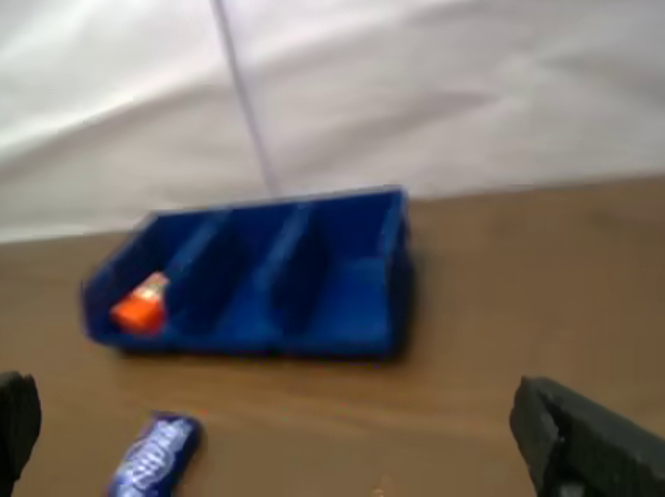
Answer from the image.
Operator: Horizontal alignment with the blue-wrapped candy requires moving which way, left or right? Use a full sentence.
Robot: With respect to the fingers, the blue-wrapped candy is located on the left.
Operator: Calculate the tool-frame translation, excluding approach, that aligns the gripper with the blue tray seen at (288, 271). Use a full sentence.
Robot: Aligning the claw with the blue tray seen at (288, 271) in the tool frame takes 0.001 m right and 0.174 m down.
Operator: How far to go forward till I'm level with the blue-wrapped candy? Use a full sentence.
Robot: Only counting the approach direction, the blue-wrapped candy is forward of the fingertip plane by 0.153 m.
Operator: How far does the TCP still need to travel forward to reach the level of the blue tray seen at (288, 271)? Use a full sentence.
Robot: The approach-axis offset between the TCP and the blue tray is 0.295 m.
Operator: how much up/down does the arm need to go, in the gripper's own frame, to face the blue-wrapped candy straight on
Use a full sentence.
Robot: Viewed through the wrist-mounted camera, the blue-wrapped candy is displaced vertically from the gripper's boresight by 0.240 m down.
